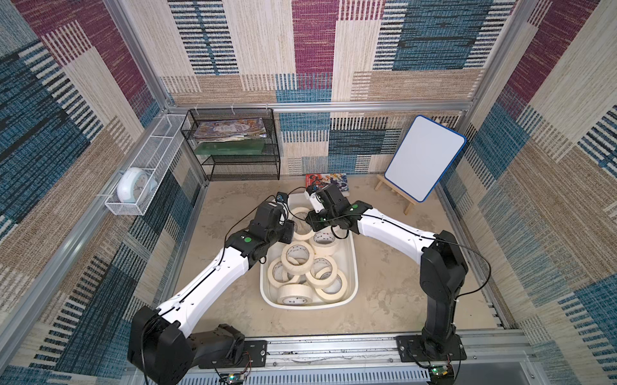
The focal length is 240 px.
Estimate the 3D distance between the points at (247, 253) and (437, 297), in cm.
41.4
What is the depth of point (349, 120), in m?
1.050
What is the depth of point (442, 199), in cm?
117.1
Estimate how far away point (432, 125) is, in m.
0.912
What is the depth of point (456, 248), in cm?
51.5
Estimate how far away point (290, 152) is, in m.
1.171
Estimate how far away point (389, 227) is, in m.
0.572
